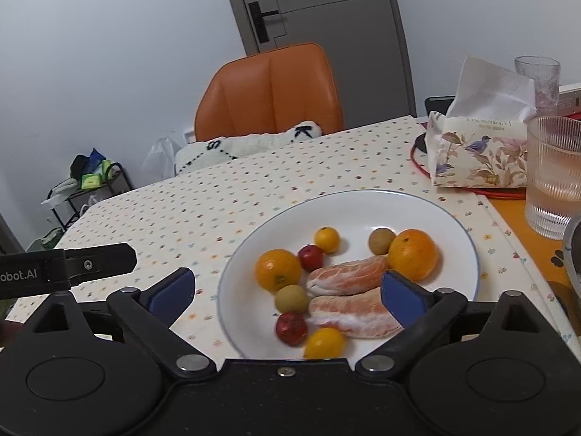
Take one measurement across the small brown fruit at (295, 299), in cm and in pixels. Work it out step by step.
Actual size ≈ 2.8 cm
Edge pixels: (274, 299), (309, 299)
Size in the image = 309 − 274 = 35 px
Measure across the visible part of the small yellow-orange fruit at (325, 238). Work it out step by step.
Actual size ≈ 2.6 cm
Edge pixels: (317, 231), (338, 249)
Size in the image = √((338 − 317)² + (249 − 231)²) = 28 px
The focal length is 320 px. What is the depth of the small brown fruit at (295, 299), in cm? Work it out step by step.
Distance = focal length × actual size / size in the image = 320 × 2.8 / 35 = 25.6 cm
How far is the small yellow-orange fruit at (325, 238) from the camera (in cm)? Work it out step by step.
Distance = focal length × actual size / size in the image = 320 × 2.6 / 28 = 29.7 cm
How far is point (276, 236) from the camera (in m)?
0.308
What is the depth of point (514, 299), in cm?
7.2
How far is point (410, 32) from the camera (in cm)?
144.1
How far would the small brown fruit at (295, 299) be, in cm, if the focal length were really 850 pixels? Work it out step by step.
Distance = focal length × actual size / size in the image = 850 × 2.8 / 35 = 68.0 cm
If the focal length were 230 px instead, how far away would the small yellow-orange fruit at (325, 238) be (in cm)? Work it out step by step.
Distance = focal length × actual size / size in the image = 230 × 2.6 / 28 = 21.4 cm
